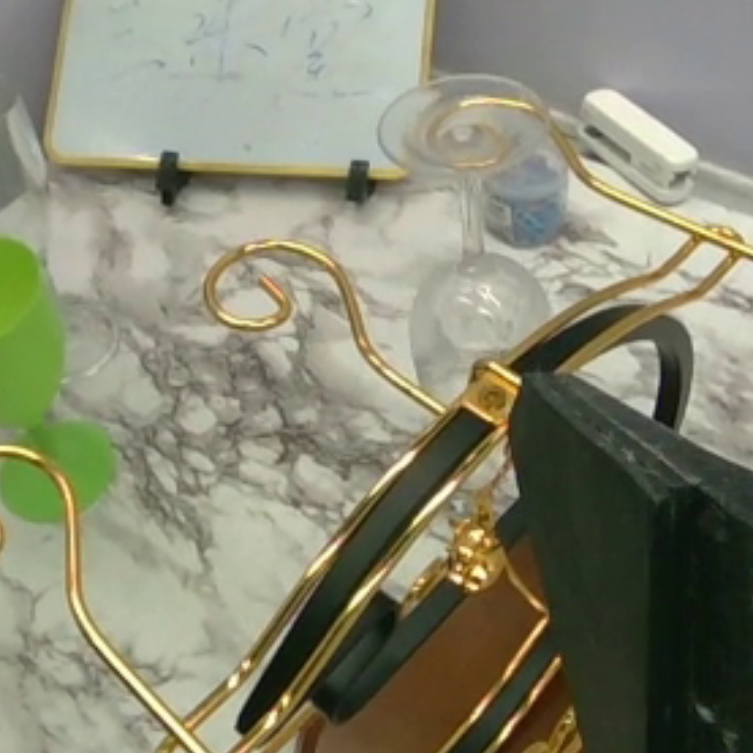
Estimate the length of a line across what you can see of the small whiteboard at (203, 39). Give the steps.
Real size ≈ 29.8 cm
Edges: (61, 34), (430, 47)
Size in pixels = sqrt((430 - 61)^2 + (47 - 34)^2) = 369 px
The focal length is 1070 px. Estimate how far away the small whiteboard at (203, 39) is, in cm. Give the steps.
Distance = focal length * real size / size in pixels = 1070 * 29.8 / 369 = 86.4 cm
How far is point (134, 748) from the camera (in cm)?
53.9
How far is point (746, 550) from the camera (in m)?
0.085
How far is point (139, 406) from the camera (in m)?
0.696
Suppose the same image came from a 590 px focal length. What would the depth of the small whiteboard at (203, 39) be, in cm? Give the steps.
Distance = focal length * real size / size in pixels = 590 * 29.8 / 369 = 47.6 cm
